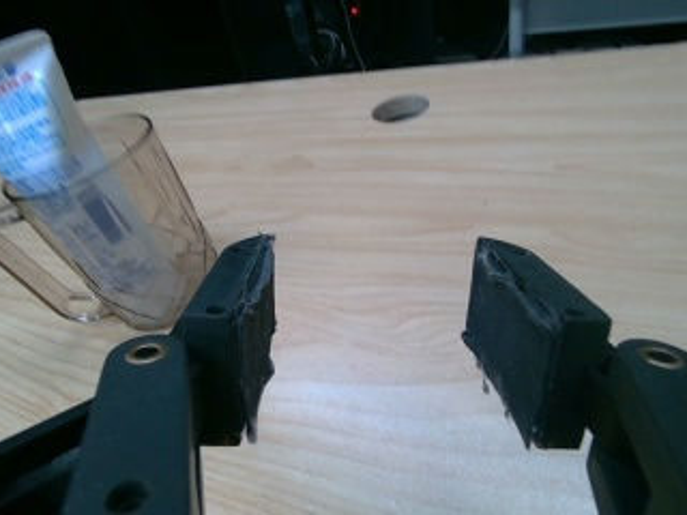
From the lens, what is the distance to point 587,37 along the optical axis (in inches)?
64.82

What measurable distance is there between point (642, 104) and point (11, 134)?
1.214ft

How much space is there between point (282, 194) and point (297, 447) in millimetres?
198

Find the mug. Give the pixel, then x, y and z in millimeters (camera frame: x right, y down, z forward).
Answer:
(134, 267), at (-107, 5, 235)

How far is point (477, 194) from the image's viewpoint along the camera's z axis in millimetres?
290

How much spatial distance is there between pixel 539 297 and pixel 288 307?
0.623 ft

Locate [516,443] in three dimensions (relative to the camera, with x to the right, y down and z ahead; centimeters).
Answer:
(6.5, 7.0, 17.5)

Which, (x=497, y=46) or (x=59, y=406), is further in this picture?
(x=497, y=46)

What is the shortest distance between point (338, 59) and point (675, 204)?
5.742 feet

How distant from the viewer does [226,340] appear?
72mm

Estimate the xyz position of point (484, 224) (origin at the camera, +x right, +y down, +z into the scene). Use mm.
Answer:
(80, -19, 268)

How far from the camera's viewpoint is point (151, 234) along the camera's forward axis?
9.13 inches

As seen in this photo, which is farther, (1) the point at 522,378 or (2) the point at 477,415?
(2) the point at 477,415

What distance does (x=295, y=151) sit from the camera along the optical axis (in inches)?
15.34

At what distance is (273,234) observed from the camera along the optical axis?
0.31 metres

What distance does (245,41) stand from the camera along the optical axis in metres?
1.44

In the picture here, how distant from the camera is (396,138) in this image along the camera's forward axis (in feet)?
1.20

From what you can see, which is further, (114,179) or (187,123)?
(187,123)
